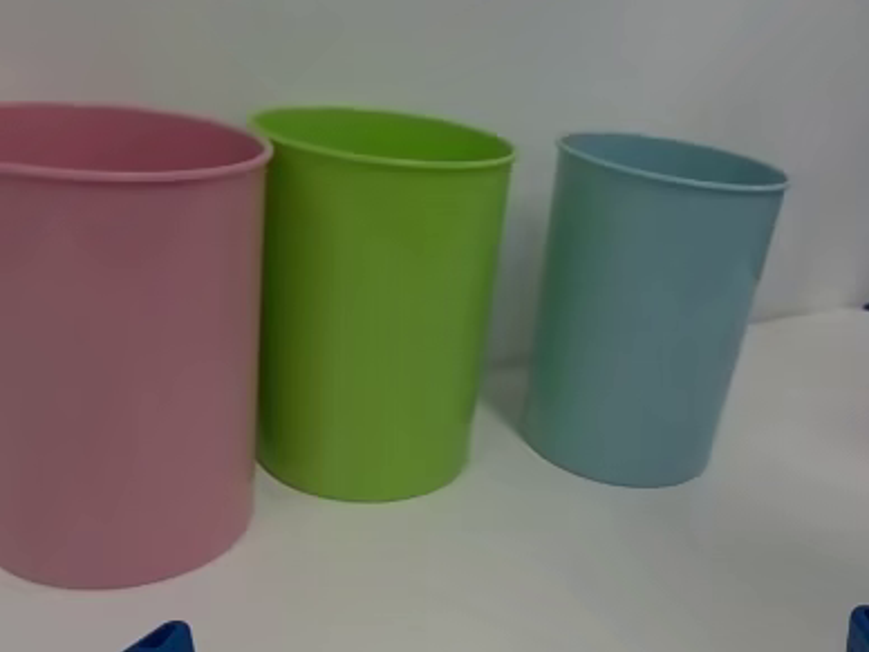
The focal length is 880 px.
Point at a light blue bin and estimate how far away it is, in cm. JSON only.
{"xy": [648, 308], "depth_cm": 54.5}
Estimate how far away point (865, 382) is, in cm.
84.5
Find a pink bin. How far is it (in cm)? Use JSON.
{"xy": [108, 343], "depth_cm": 37.9}
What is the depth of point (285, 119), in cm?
53.0
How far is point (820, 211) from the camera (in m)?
0.95
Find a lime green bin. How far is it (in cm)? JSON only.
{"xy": [377, 299], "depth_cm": 47.4}
